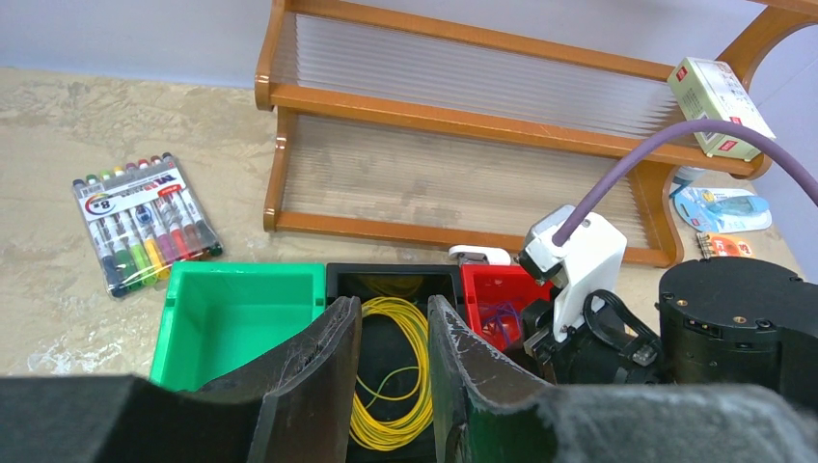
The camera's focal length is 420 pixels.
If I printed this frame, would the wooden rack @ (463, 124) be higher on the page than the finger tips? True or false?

True.

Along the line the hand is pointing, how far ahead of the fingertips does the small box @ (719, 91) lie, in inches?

Estimated 11.9 inches.

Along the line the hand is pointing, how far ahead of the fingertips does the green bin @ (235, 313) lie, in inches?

Estimated 5.1 inches.

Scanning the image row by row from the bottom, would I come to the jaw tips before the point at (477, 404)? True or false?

False.

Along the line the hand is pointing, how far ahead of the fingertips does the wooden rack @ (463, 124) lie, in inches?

Estimated 9.3 inches.

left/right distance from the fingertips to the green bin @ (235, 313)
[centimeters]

Roughly 16.3 centimeters left.

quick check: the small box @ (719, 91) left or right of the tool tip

Right, that's it.

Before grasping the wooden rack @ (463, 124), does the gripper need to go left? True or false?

false

